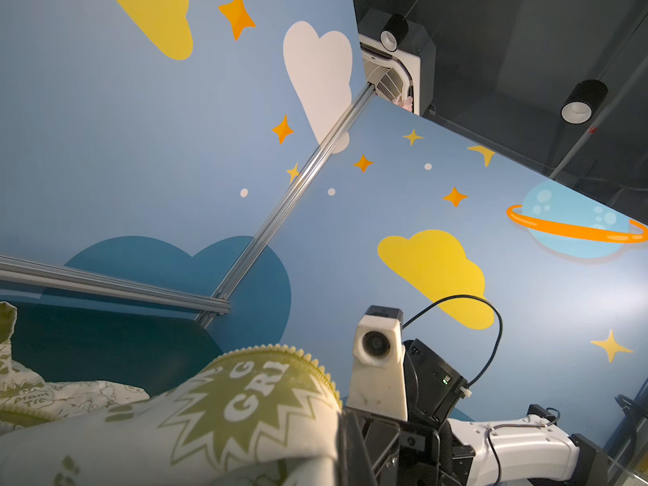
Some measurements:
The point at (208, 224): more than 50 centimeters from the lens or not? Yes
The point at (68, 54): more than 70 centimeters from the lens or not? No
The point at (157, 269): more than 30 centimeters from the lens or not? Yes
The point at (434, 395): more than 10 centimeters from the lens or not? Yes
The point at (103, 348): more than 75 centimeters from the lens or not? No
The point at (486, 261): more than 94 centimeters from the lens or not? No
